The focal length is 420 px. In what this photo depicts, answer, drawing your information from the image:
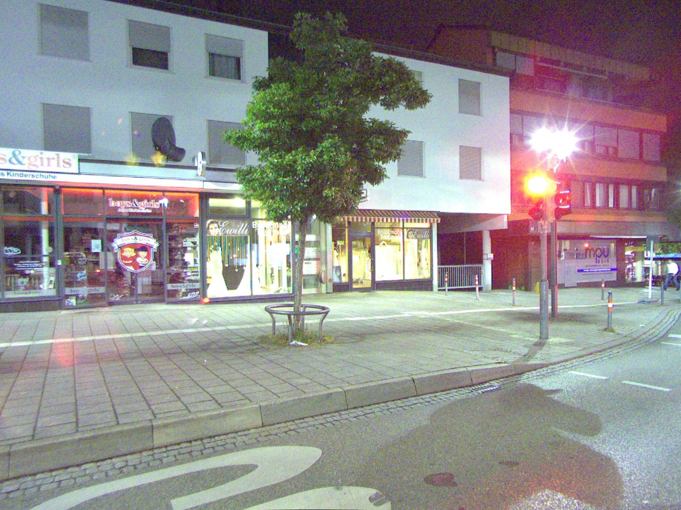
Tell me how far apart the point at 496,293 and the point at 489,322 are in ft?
26.5

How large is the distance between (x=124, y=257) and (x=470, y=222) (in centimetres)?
1740

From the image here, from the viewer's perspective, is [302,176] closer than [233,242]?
Yes

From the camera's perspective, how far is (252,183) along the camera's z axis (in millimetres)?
6726

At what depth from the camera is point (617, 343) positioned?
8.45 meters

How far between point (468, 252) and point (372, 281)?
9193 millimetres

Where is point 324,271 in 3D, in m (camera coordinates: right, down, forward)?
(-0.68, 0.65, 16.91)

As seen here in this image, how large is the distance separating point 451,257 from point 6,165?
73.0 feet

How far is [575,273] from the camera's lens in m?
24.9

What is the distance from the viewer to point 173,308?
10.1 m

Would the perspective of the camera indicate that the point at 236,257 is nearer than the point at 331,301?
No

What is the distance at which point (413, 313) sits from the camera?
36.0ft

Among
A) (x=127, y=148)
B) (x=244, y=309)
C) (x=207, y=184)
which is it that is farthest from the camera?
(x=127, y=148)

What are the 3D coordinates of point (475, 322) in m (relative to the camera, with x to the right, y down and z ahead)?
(3.15, 1.52, 9.98)

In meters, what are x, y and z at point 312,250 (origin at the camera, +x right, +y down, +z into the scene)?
(-1.18, -0.19, 17.07)

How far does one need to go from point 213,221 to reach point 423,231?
408 inches

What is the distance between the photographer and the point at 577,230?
841 inches

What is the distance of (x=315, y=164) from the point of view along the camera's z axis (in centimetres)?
629

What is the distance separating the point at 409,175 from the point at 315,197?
12.3 metres

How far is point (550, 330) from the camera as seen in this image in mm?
9380

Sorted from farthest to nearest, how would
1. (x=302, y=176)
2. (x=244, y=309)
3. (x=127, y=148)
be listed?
(x=127, y=148)
(x=244, y=309)
(x=302, y=176)

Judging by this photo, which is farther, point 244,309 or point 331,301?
point 331,301

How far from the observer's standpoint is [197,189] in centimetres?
1146
